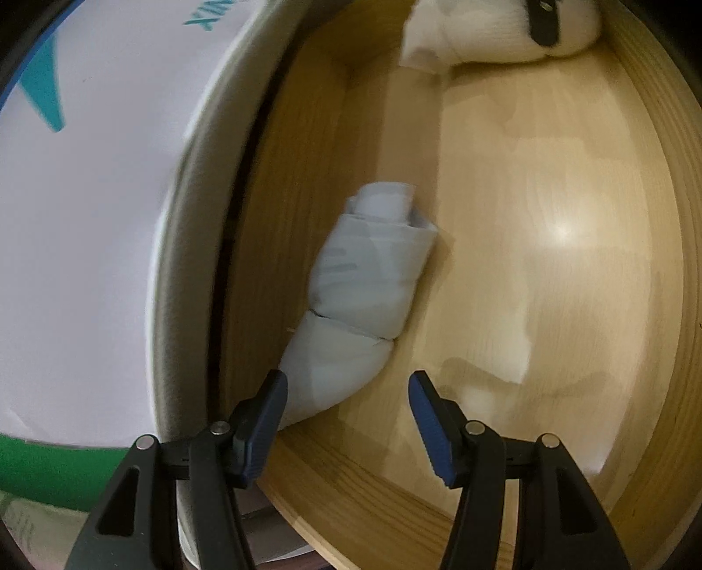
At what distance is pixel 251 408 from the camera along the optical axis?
0.086m

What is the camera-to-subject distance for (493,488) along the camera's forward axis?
1.88 inches

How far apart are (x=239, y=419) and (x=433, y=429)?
6.5 centimetres

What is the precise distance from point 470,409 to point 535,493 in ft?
0.290

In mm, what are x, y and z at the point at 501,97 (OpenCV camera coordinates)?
(100, -134, 115)

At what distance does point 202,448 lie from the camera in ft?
0.207

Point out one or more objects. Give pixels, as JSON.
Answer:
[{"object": "pale grey rolled underwear", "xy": [364, 297]}, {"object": "light wooden drawer", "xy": [548, 246]}]

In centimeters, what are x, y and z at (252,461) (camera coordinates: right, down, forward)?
(-2.8, 4.7, 6.6)

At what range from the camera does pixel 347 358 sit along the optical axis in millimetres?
160

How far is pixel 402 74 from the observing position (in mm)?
169

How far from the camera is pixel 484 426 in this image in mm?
73

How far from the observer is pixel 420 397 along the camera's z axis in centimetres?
9.6

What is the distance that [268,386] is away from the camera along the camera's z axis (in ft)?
0.321

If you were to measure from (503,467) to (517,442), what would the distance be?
1.8 cm
